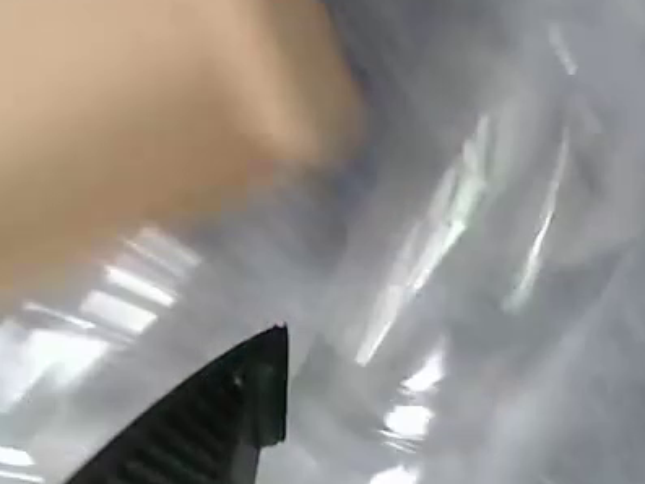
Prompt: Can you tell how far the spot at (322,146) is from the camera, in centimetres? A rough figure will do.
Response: The z-distance from the camera to the spot at (322,146) is 14 cm.

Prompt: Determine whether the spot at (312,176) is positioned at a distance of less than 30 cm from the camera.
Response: Yes

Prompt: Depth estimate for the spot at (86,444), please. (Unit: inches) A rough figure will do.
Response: The camera is separated from the spot at (86,444) by 7 in.

